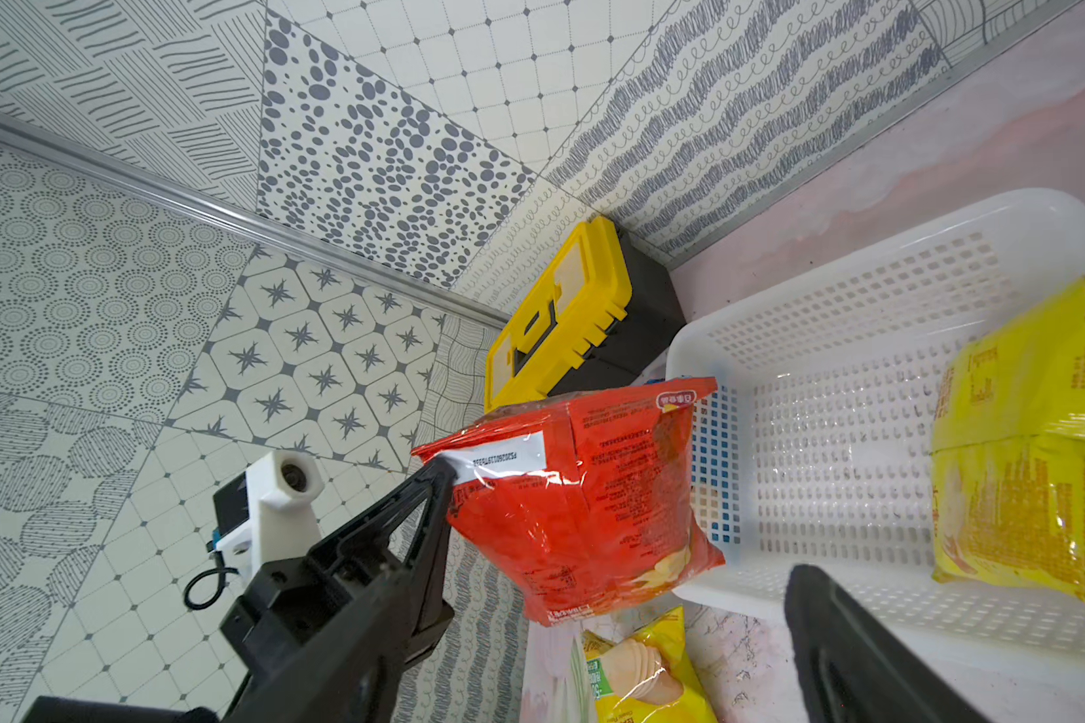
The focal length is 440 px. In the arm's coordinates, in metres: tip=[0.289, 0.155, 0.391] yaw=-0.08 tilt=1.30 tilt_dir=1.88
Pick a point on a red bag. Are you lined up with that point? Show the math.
Red bag: pixel (571, 499)
Spot straight below the gripper: (1026, 653)
Error right in the picture ~ -0.110 m
Error up in the picture ~ 0.059 m
Picture right, in the arm's axes = (cos(yaw), sin(yaw)) = (cos(-0.08), sin(-0.08)) = (0.997, -0.080)
Picture up, in the arm's axes = (-sin(yaw), cos(yaw)) = (0.080, 0.997)
Move = error right * picture right + error up * picture up = -0.110 * (0.997, -0.080) + 0.059 * (0.080, 0.997) = (-0.105, 0.068) m
Goal = tip + move = (0.289, 0.155) + (-0.105, 0.068) = (0.184, 0.223) m
Length of the move = sqrt((-0.105)**2 + 0.068**2) = 0.125 m
Lined up (within 0.02 m)? 0.125 >= 0.02, so no
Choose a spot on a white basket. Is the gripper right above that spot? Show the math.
White basket: pixel (829, 354)
Spot straight below the gripper: (1026, 653)
Error right in the picture ~ -0.073 m
Error up in the picture ~ 0.248 m
Picture right, in the arm's axes = (cos(yaw), sin(yaw)) = (cos(-0.08), sin(-0.08)) = (0.997, -0.080)
Picture up, in the arm's axes = (-sin(yaw), cos(yaw)) = (0.080, 0.997)
Move = error right * picture right + error up * picture up = -0.073 * (0.997, -0.080) + 0.248 * (0.080, 0.997) = (-0.053, 0.253) m
Goal = tip + move = (0.289, 0.155) + (-0.053, 0.253) = (0.236, 0.408) m
Length of the move = sqrt((-0.053)**2 + 0.253**2) = 0.258 m
Lined up (within 0.02 m)? 0.258 >= 0.02, so no
